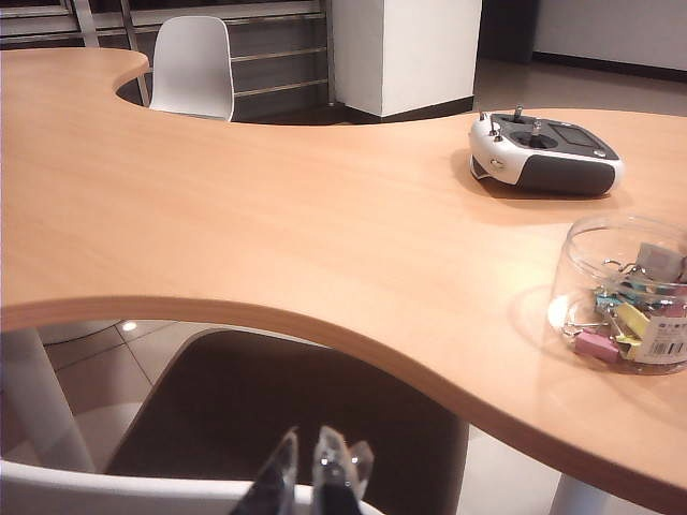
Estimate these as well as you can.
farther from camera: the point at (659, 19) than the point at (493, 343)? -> yes
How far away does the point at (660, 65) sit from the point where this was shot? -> 13.8 ft
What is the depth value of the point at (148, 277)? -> 1.3 ft
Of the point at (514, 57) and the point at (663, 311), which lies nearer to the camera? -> the point at (663, 311)
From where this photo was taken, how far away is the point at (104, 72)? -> 3.9 ft
